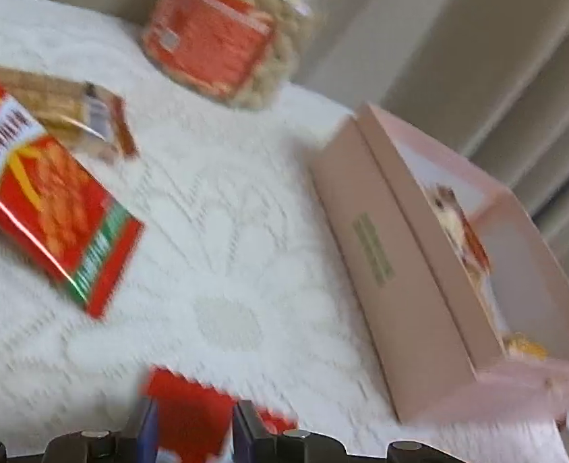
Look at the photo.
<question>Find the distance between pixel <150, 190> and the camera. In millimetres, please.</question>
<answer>252 mm</answer>
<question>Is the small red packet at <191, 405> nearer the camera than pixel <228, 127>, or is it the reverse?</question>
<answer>The small red packet at <191, 405></answer>
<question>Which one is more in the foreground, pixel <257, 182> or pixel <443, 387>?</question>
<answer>Pixel <443, 387></answer>
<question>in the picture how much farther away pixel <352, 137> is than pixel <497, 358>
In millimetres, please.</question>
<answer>123 mm</answer>
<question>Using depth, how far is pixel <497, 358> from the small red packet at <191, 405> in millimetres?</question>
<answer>137 mm</answer>
